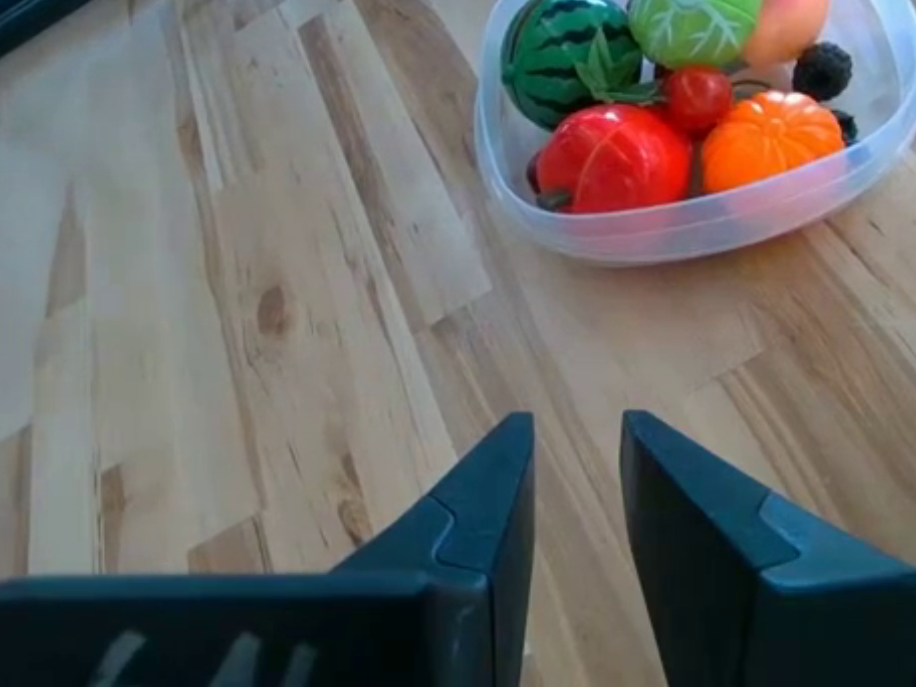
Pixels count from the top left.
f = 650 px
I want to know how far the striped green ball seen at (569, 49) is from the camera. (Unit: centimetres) 27.6 cm
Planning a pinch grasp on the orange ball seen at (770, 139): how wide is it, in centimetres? 3.2 cm
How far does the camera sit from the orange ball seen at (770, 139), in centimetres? 25.5 cm
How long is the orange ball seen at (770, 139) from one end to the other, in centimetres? 5.2 cm
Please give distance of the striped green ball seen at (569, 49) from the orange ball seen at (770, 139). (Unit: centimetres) 9.2 cm
